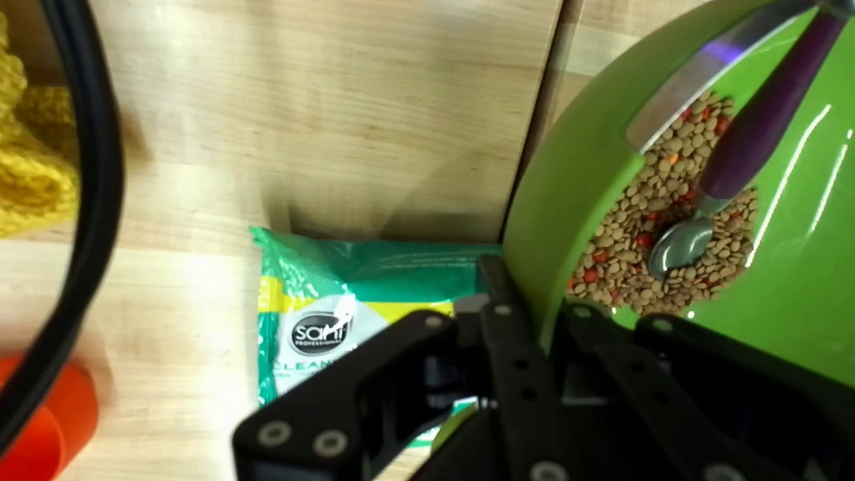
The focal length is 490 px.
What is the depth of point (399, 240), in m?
0.315
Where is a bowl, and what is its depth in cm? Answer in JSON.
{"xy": [568, 180], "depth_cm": 12.6}
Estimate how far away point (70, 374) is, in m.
0.289
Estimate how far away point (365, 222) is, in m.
0.305
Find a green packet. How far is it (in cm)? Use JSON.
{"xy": [373, 274], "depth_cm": 26.9}
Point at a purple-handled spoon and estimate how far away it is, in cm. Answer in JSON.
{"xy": [754, 127], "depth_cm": 15.0}
